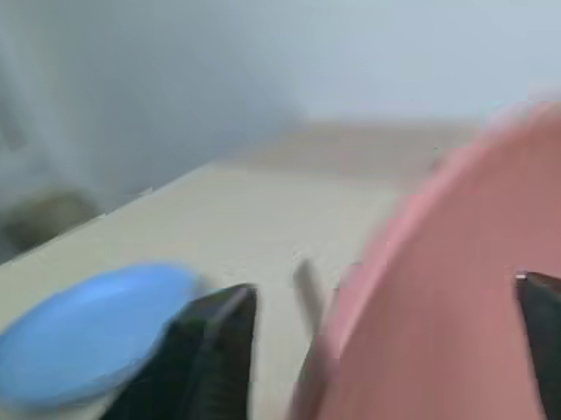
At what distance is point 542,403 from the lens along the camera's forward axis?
0.086m

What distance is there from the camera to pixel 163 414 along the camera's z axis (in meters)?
0.065

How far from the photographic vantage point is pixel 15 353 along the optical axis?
522 mm

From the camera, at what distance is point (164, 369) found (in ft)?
0.232

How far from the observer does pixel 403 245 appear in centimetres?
9.6

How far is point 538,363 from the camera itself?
0.089m

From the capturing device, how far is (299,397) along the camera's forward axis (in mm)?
91
